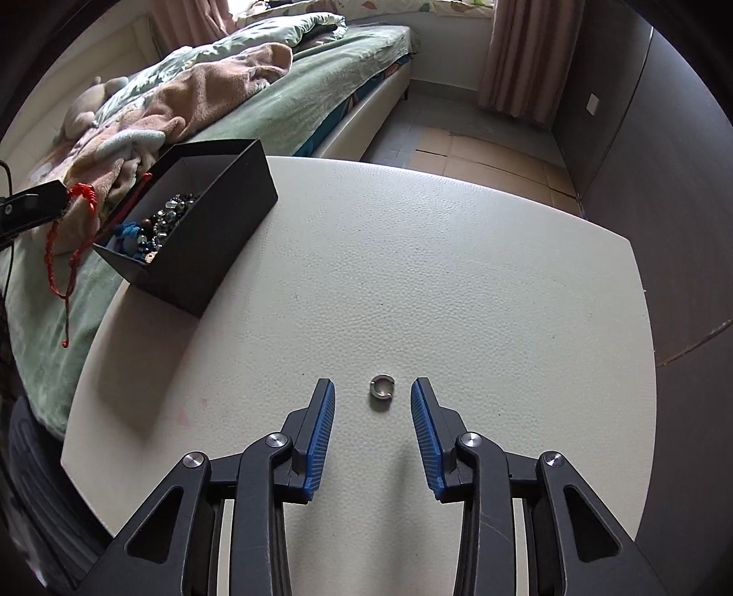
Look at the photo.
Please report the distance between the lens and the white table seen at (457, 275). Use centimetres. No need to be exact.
It's roughly 17 centimetres from the lens.

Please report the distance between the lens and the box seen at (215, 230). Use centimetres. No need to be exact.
It's roughly 15 centimetres from the lens.

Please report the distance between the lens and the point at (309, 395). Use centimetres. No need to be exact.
It's roughly 14 centimetres from the lens.

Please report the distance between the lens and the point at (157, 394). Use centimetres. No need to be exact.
It's roughly 14 centimetres from the lens.

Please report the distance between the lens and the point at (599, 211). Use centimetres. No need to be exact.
It's roughly 67 centimetres from the lens.

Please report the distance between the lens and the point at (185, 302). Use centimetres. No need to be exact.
It's roughly 15 centimetres from the lens.

